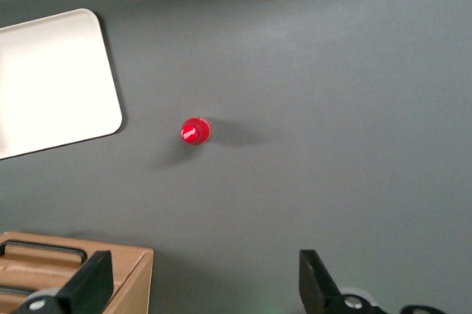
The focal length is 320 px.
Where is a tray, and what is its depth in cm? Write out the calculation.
Position in the image: (45, 82)
Edge pixels: (14, 25), (42, 149)
Span in pixels = sqrt((42 - 14)**2 + (149 - 25)**2) = 127 px
Physical span ~ 26.9 cm
Depth = focal length * physical span / span in pixels = 320 * 26.9 / 127 = 67.8 cm
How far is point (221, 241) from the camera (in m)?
0.71
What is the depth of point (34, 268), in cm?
55.5
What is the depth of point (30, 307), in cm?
9.5
